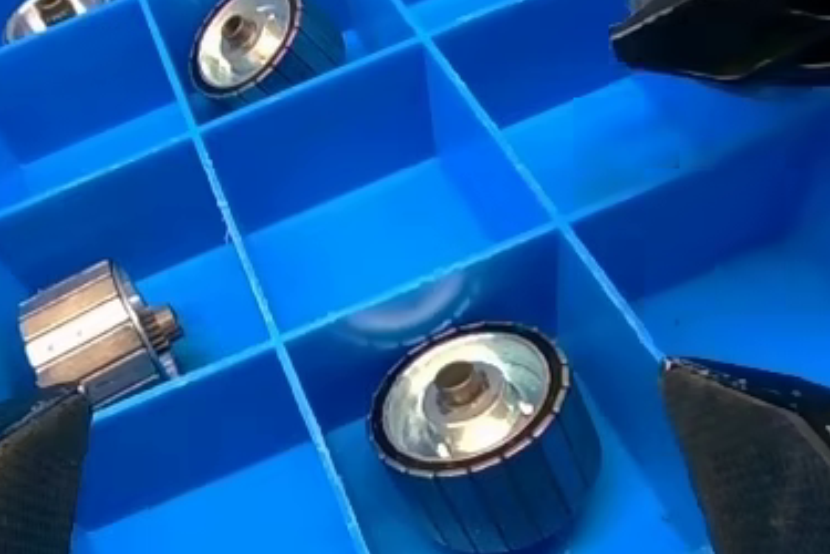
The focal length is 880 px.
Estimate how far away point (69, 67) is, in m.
0.224
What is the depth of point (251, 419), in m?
0.163
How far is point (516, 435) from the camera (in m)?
0.136
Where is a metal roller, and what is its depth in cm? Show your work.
Position in the image: (479, 424)
Edges: (437, 335), (540, 541)
Apparent span = √((540 − 437)² + (541 − 335)²) = 230 px
Physical span ≈ 3.8 cm
Depth = focal length × physical span ÷ apparent span = 880 × 3.8 ÷ 230 = 14.5 cm
